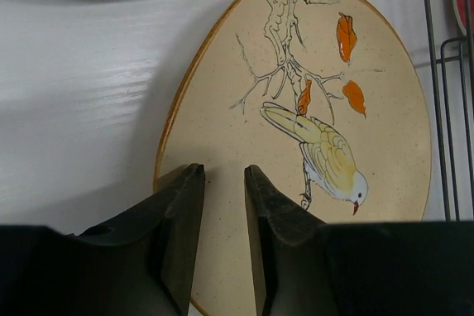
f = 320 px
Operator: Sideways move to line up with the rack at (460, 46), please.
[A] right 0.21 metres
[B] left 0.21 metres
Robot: A
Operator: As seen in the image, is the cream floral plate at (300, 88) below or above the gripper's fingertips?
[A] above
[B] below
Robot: A
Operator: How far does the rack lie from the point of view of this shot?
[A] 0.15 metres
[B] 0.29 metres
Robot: B
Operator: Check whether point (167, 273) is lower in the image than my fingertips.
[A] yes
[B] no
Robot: A
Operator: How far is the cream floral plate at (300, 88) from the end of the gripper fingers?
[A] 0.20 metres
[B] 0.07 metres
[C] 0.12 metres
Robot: B
